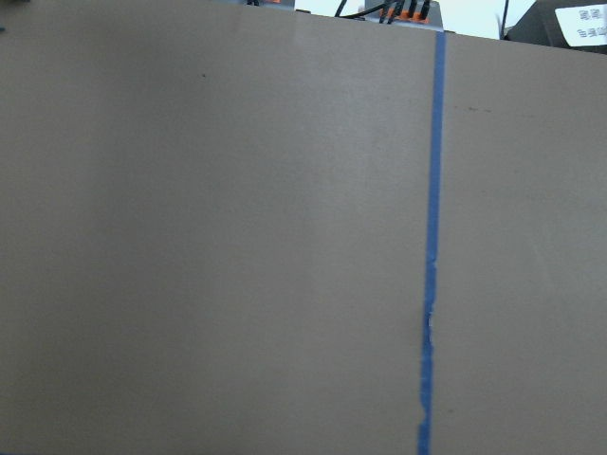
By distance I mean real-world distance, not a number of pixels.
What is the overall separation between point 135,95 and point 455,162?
0.289 m

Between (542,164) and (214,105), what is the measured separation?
30.4 cm

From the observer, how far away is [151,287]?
34.6cm

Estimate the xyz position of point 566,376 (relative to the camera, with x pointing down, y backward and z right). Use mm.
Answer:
(126, -365, 219)

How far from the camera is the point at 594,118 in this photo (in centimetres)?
42.2

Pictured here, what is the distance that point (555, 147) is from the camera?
1.348 ft

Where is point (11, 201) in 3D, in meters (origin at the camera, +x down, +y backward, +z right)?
(-0.020, -0.349, -0.234)

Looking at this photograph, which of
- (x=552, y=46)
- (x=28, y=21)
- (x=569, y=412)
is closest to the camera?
(x=569, y=412)

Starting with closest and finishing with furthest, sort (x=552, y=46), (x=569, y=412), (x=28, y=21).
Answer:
(x=569, y=412)
(x=28, y=21)
(x=552, y=46)

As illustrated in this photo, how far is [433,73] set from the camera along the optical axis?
414 mm

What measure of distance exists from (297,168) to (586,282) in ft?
0.897

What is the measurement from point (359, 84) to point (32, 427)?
381 mm

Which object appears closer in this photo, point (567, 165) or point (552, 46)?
point (567, 165)

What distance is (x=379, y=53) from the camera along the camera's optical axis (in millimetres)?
413

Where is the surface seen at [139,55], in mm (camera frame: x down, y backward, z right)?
(-151, -388, -146)

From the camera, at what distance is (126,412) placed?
1.065ft

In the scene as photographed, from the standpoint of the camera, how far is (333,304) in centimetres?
35.8

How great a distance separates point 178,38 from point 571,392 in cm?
45.7

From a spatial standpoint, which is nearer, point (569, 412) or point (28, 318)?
point (28, 318)

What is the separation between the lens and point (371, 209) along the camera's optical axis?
37.9cm

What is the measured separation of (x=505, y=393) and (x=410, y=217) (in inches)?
6.43

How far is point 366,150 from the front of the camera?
39.1 centimetres

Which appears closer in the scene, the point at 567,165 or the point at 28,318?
the point at 28,318
